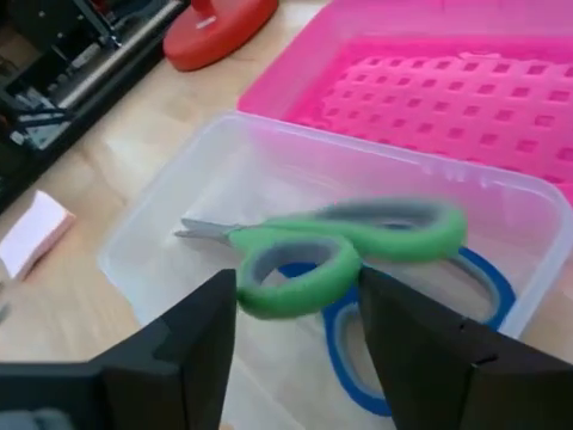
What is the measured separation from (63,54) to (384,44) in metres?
4.06

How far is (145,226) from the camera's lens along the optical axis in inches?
9.80

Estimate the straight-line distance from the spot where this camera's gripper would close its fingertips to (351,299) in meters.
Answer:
0.07

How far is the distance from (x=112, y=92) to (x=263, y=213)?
0.34 meters

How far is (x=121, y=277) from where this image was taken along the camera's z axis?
0.23 meters

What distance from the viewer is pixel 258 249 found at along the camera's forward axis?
0.13m

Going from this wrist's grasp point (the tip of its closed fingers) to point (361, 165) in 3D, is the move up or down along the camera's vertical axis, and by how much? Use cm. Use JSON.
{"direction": "up", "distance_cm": 4.3}

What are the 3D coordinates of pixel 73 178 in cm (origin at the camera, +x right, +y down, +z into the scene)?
(-23.1, -3.9, 40.2)

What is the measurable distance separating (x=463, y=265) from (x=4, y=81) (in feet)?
13.64

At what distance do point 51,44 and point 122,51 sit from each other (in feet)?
11.94

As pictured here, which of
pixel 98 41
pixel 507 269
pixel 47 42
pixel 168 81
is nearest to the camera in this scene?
pixel 507 269

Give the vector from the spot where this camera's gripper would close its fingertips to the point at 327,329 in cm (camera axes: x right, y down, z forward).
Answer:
(1.5, 3.1, 6.1)

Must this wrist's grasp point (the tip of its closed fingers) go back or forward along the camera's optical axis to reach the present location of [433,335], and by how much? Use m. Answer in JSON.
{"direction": "back", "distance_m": 0.040}

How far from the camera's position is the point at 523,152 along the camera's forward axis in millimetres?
184

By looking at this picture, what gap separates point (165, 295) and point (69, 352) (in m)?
0.08

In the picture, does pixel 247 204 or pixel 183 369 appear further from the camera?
pixel 247 204

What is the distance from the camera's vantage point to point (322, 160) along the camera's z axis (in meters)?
0.21

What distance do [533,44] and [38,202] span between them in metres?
0.42

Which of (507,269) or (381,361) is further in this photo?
(507,269)

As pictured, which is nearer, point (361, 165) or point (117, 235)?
point (361, 165)

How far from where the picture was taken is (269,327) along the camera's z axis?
0.626 ft

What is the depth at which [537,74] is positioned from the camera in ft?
0.67

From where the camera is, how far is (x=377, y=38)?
0.28 metres

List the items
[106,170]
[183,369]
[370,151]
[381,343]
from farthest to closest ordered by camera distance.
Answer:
1. [106,170]
2. [370,151]
3. [381,343]
4. [183,369]

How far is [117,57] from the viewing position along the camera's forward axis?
52.6 cm

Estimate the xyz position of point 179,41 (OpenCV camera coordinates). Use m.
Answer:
(-0.121, -0.195, 0.426)

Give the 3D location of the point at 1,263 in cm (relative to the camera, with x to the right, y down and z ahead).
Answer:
(-28.3, 4.8, 36.2)
